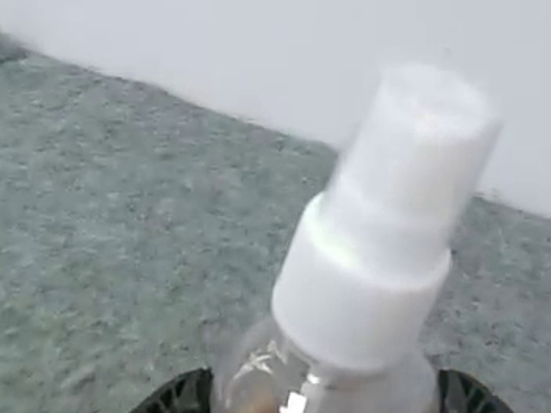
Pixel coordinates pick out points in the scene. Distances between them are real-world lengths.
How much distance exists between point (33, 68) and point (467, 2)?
276 mm

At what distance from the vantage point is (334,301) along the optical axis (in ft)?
0.312

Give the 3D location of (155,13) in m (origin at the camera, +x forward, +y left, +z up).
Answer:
(0.430, 0.069, 0.112)

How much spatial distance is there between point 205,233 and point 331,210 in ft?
0.827

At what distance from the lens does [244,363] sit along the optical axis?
11.4 centimetres

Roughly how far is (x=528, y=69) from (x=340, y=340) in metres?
0.281

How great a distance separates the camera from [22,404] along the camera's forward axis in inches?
10.20

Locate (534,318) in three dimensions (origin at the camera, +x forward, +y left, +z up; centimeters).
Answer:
(30.9, -11.8, -5.1)

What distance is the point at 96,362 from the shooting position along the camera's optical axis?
27.6 centimetres

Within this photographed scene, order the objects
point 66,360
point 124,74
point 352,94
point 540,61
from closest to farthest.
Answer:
1. point 66,360
2. point 540,61
3. point 352,94
4. point 124,74

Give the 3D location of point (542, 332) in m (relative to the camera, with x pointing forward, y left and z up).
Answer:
(0.302, -0.119, -0.056)

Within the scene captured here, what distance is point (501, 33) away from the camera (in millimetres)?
336

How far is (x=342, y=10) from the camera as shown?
371 millimetres

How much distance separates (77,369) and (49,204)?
10.8 centimetres

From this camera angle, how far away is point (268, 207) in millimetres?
364

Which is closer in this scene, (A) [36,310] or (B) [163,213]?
(A) [36,310]

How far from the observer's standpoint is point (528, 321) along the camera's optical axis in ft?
1.007

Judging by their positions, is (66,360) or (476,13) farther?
(476,13)

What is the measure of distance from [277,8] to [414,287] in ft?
1.047

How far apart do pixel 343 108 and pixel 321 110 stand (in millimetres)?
14

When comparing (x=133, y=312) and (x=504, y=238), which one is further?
(x=504, y=238)

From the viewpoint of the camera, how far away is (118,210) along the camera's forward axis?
0.355 metres

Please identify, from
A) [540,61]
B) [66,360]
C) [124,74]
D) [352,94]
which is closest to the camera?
[66,360]
